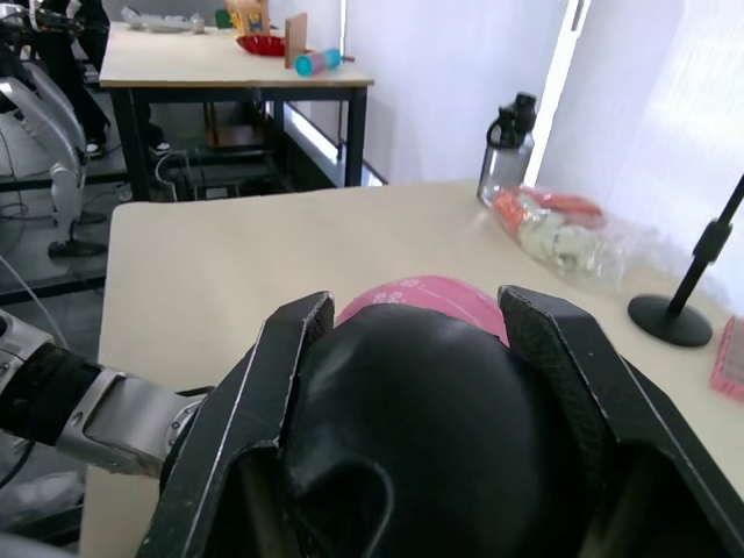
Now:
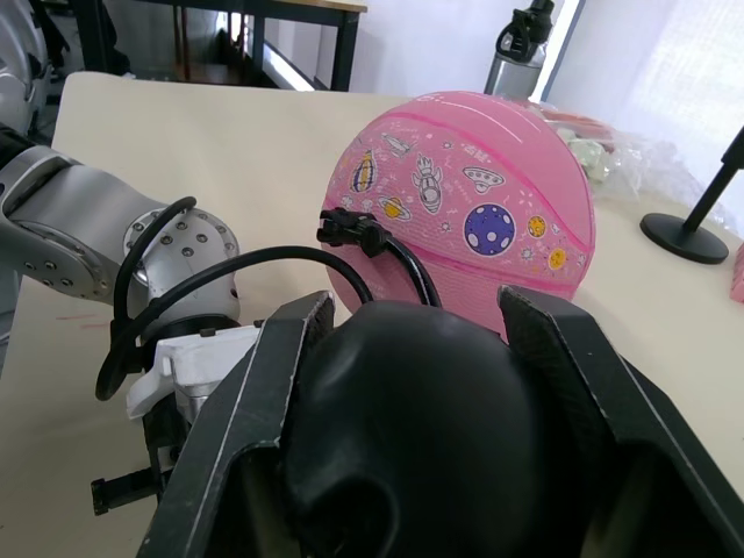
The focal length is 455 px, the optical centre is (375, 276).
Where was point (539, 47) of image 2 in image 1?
[527, 137]
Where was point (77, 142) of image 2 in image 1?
[130, 283]
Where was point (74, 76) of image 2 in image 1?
[122, 208]
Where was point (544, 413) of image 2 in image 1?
on the gripper
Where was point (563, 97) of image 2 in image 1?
[559, 166]
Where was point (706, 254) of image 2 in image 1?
[689, 338]
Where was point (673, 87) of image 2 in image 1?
[657, 163]
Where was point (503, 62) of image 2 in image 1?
[495, 153]
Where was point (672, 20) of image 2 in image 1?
[649, 102]
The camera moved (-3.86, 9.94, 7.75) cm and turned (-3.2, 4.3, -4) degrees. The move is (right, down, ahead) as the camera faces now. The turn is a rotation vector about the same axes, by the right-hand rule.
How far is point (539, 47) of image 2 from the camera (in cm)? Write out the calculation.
Match in image 1: (527, 137)
Lens distortion: small
With the camera's turn undone = (527, 137) rotated by (3.2, -4.3, 4) degrees = (502, 122)
Parallax in y = 122 - 47 = 75 px
Pixels from centre = 122 - 276 = -154 px
Depth = (focal length * move down - pixels from centre * move ahead) / parallax = (455 * 9.94 - (-154) * 7.75) / 75 = (4522.7 - (-1193.5)) / 75 = 5716.2 / 75 = 76.2 cm
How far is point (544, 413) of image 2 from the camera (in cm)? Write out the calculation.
Match in image 1: it moves with the camera, so can't triangulate
Estimated depth ≈ 6.5 cm
